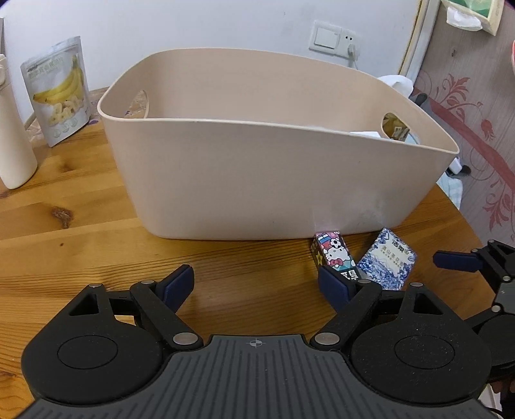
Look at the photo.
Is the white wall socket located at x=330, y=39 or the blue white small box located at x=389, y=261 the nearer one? The blue white small box.
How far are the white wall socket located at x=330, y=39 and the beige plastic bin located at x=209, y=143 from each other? 0.625 m.
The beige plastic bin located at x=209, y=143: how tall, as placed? 0.120 m.
